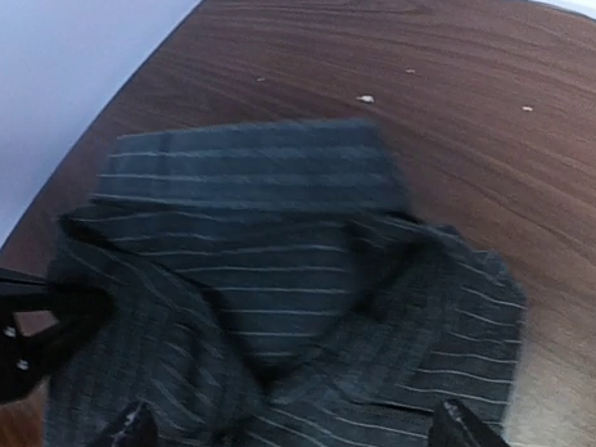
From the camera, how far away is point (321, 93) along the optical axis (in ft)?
1.281

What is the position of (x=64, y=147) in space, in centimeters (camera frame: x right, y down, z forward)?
(-34.3, -10.9, 57.1)

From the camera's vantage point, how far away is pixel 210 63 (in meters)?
0.486

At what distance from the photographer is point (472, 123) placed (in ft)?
1.033

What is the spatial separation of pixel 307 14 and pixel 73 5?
334mm

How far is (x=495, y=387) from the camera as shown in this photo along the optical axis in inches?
8.71

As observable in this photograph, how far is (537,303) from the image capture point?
0.787 feet

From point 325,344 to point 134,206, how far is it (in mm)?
137

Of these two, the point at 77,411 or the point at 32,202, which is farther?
the point at 32,202

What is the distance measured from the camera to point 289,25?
46.2 centimetres

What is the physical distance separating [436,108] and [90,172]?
395 mm

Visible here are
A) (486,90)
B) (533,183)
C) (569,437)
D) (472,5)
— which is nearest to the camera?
(569,437)

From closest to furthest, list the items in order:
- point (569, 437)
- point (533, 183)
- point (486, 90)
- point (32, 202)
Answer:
1. point (569, 437)
2. point (533, 183)
3. point (486, 90)
4. point (32, 202)

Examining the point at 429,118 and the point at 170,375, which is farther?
the point at 429,118

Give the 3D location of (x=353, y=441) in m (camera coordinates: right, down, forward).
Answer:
(0.033, 0.128, 0.233)

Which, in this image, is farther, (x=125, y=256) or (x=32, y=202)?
(x=32, y=202)

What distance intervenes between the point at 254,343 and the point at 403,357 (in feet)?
0.285

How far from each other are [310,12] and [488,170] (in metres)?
0.291

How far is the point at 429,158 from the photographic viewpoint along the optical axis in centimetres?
31.6

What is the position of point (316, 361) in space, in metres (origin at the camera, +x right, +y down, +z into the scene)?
(0.011, 0.081, 0.248)

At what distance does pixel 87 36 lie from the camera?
0.535 m

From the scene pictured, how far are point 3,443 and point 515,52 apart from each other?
2.078 feet

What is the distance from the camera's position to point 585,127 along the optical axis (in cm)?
27.3
